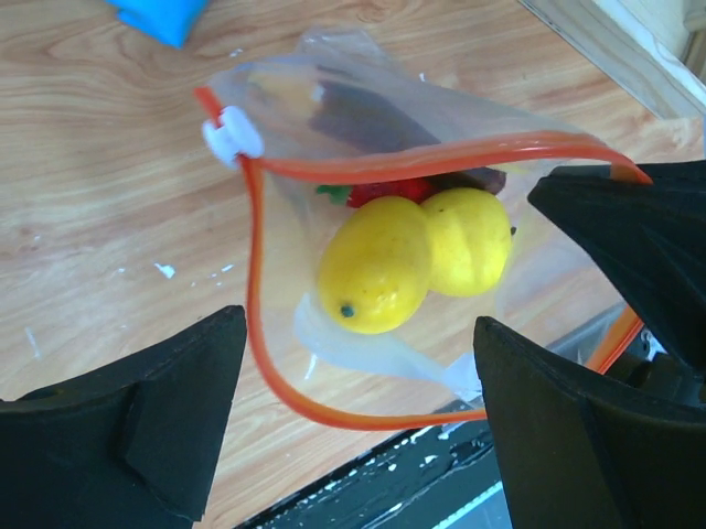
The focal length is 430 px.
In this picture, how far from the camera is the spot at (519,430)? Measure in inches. about 4.2 inches
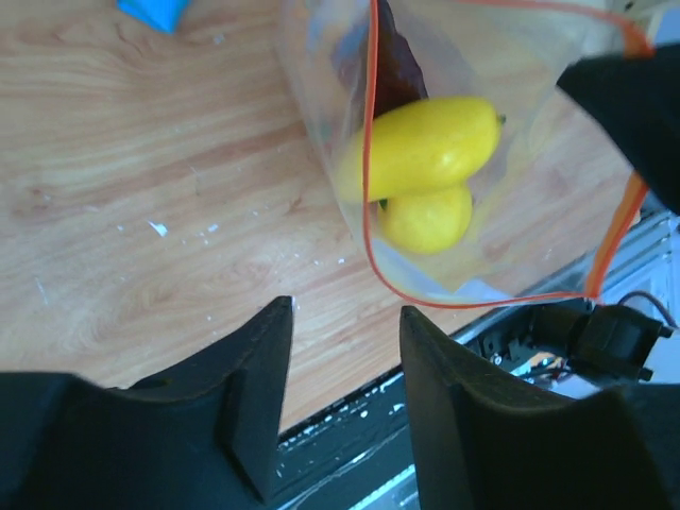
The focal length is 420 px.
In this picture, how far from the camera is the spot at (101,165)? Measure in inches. about 12.2 inches
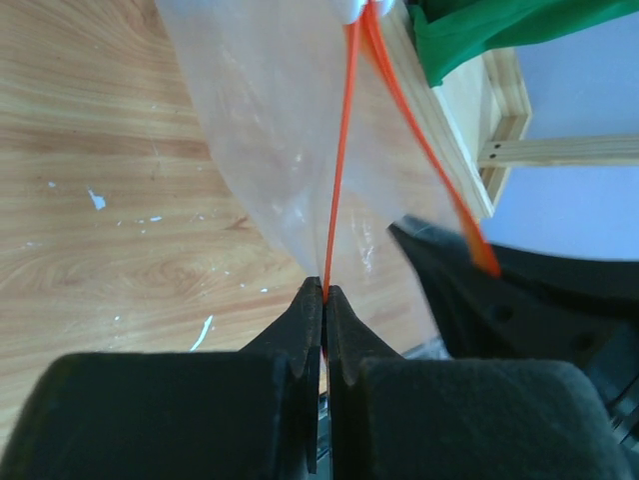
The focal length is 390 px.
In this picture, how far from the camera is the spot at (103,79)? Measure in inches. about 10.4 inches
